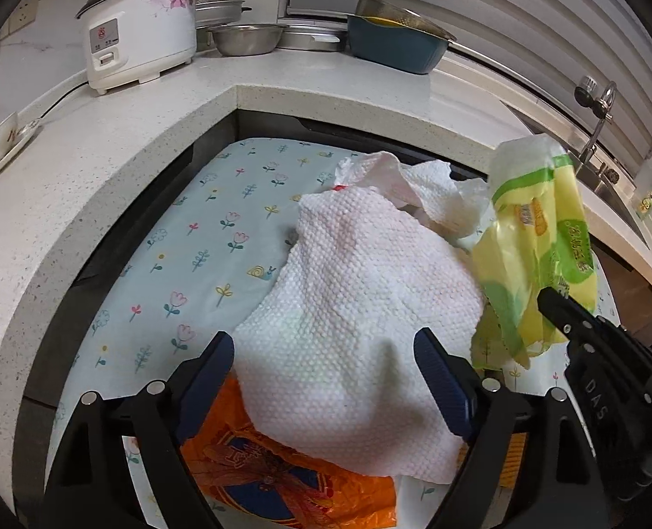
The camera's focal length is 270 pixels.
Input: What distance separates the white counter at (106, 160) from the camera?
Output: Approximately 6.5 inches.
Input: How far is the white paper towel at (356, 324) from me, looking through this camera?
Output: Estimated at 5.5 inches.
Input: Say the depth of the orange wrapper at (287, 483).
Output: Maybe 4.3 inches.
